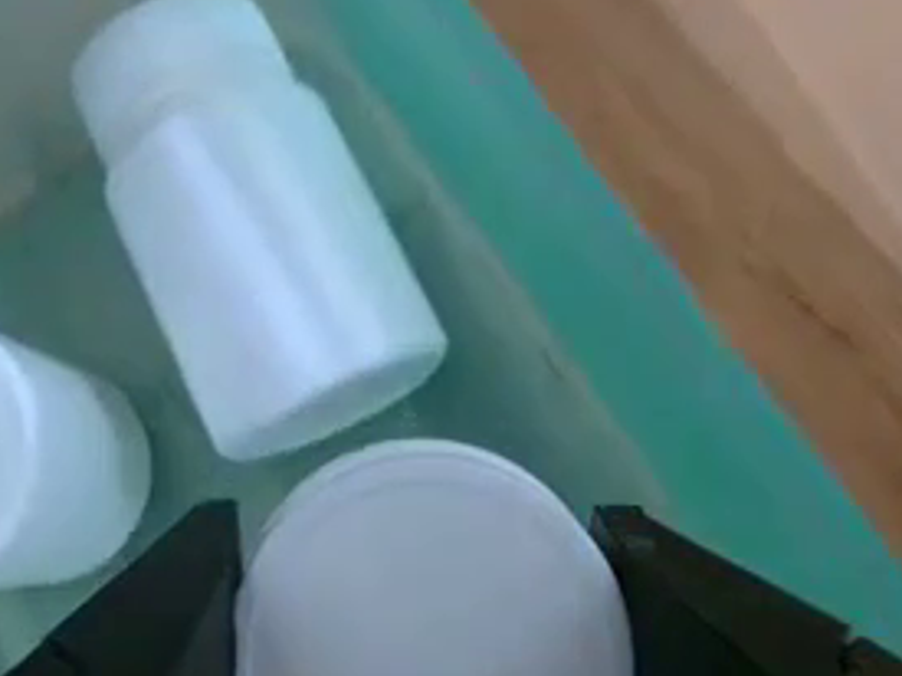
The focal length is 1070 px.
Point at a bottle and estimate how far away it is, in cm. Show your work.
Position in the image: (306, 342)
Edges: (136, 269), (353, 161)
Apparent size = √((353 − 136)² + (269 − 161)²) = 242 px
Real size ≈ 3.8 cm
Distance = focal length × real size ÷ apparent size = 1070 × 3.8 ÷ 242 = 16.8 cm
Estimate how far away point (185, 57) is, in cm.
16.7
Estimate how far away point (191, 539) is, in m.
0.095
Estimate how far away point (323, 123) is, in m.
0.171
